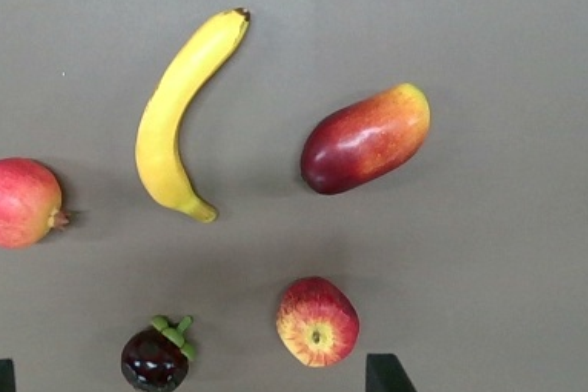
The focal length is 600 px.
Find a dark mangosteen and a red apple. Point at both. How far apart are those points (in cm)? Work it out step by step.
Dark mangosteen: pixel (154, 357), depth ~ 52.1 cm
Red apple: pixel (318, 323), depth ~ 49.8 cm
Difference across the image ~ 14.5 cm
Depth difference = 52.1 - 49.8 = 2.3 cm
Straight-line distance = sqrt(difference across the image**2 + depth difference**2) = sqrt(14.5**2 + 2.3**2) = 14.7 cm
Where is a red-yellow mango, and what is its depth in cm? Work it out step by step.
Pixel: (364, 139)
Opposite edges: (300, 169), (430, 113)
Span in the image = sqrt((430 - 300)**2 + (169 - 113)**2) = 142 px
Real span ~ 11.6 cm
Distance = focal length * real span / span in the image = 600 * 11.6 / 142 = 49.0 cm
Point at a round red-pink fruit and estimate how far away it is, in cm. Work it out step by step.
Pixel: (17, 203)
Opposite edges: (3, 159), (27, 246)
Span in the image = sqrt((27 - 3)**2 + (246 - 159)**2) = 90 px
Real span ~ 7.8 cm
Distance = focal length * real span / span in the image = 600 * 7.8 / 90 = 52.0 cm
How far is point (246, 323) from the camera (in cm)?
56.8
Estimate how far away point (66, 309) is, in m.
0.572
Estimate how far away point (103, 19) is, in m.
0.525
